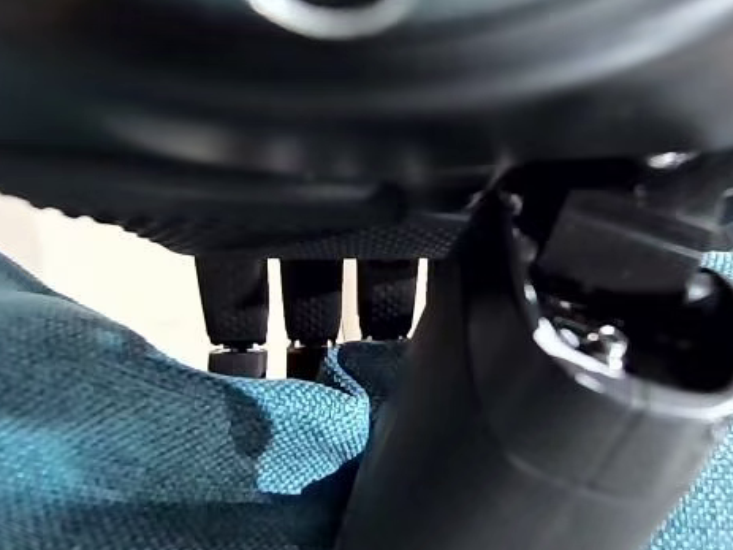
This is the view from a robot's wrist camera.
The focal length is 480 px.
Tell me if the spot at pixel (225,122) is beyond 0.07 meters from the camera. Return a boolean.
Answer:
False
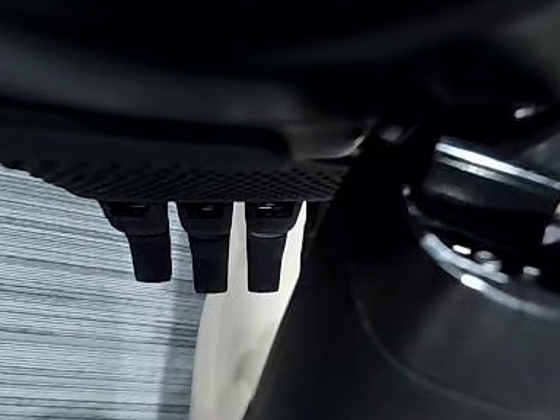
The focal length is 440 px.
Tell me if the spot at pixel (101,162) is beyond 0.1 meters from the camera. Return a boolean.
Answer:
False
